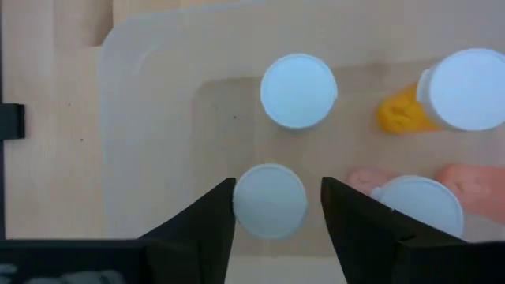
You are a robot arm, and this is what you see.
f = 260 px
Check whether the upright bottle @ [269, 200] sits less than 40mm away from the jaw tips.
yes

